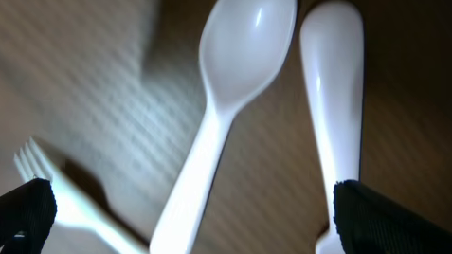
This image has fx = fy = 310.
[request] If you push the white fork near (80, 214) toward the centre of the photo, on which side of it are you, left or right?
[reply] left
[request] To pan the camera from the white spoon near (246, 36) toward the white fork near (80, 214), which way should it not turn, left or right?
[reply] right
